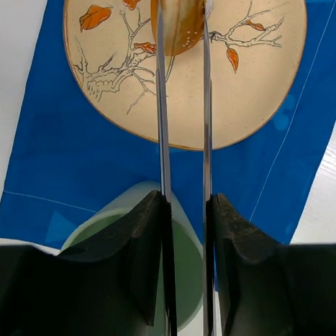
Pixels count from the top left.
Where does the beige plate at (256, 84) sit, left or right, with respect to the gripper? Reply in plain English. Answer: Relative to the gripper, the beige plate at (256, 84) is on the right.
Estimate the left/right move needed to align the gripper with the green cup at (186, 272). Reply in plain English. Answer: Centering the tool tip on the green cup at (186, 272) calls for a sideways translation of 2 mm left.
